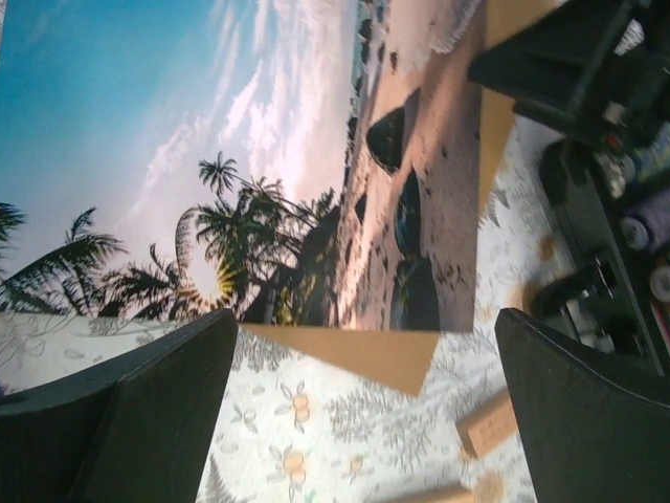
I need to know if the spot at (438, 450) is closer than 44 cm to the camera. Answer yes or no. Yes.
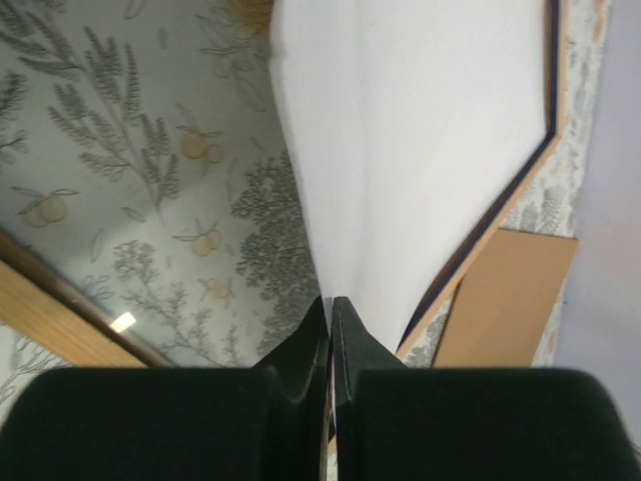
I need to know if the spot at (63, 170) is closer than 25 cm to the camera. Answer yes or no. Yes.
